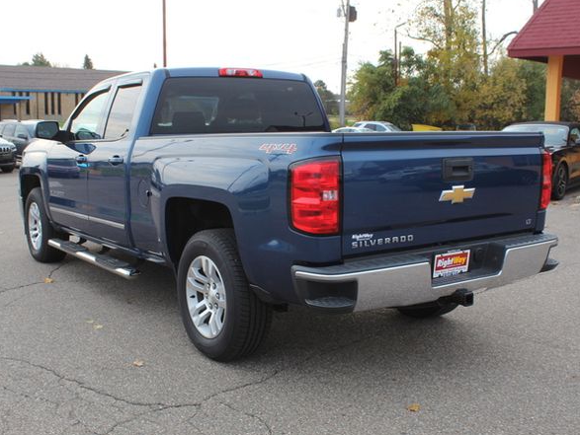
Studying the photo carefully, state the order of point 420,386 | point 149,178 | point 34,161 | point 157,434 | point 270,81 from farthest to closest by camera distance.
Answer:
point 34,161, point 270,81, point 149,178, point 420,386, point 157,434

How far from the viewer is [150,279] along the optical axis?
638 cm

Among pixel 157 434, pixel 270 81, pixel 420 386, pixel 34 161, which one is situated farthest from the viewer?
pixel 34 161

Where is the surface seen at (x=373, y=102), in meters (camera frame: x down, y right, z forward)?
(-6.41, 4.65, 34.82)

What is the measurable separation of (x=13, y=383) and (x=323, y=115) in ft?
11.9

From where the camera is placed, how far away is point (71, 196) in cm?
614

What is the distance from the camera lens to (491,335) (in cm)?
480

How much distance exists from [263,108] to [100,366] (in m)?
2.70

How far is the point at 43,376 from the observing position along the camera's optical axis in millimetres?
3957

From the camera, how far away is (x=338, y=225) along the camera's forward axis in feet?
11.3

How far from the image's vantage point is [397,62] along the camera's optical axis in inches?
1348

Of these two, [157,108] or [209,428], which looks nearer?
[209,428]

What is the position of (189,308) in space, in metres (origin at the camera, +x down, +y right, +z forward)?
(0.64, -0.71, 4.45)

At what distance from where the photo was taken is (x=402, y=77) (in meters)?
34.5

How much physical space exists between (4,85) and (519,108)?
4550cm

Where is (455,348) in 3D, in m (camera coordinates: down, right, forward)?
(0.94, 1.19, 4.53)

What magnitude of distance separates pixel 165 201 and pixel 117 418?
5.34 ft

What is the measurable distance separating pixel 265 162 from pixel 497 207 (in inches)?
64.0

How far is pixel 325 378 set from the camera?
13.1 feet

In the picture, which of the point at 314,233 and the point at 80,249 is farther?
the point at 80,249

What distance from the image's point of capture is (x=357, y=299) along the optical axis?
3.45m

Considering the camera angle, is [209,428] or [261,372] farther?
[261,372]

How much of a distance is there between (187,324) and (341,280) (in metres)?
1.56
